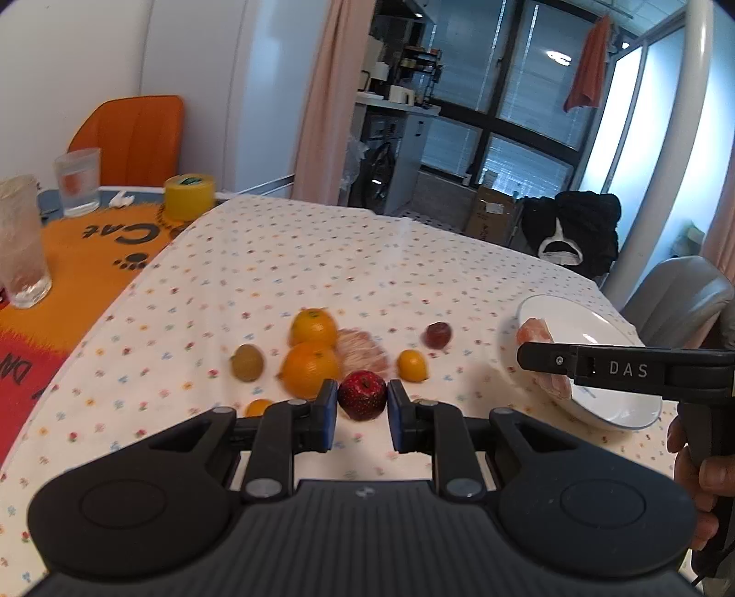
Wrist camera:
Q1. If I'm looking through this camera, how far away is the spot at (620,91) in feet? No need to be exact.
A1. Roughly 5ft.

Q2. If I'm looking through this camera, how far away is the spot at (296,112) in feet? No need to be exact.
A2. Roughly 3ft.

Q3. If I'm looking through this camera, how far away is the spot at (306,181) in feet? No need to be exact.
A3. Roughly 4ft.

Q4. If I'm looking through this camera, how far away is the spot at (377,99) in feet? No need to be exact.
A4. Roughly 5ft.

